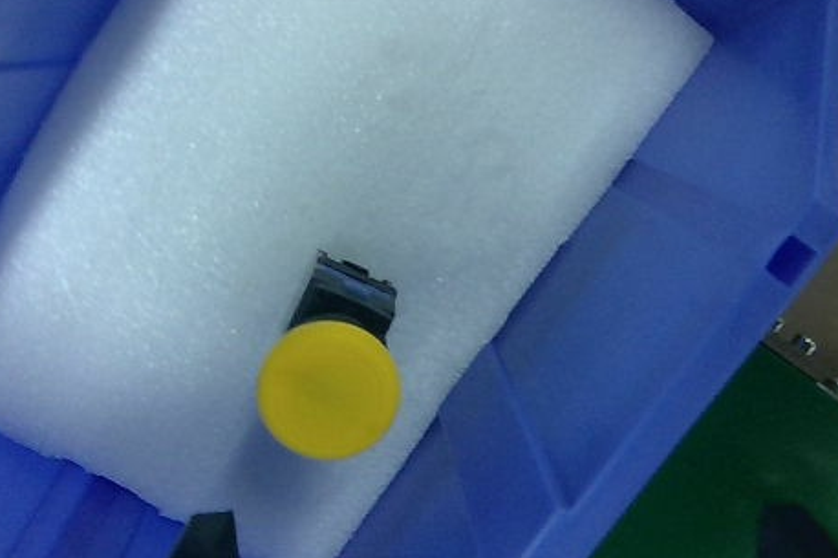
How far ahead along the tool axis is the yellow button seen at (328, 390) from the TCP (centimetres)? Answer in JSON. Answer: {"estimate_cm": 6.2}
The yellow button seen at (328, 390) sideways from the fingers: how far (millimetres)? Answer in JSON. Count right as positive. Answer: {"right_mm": -38}
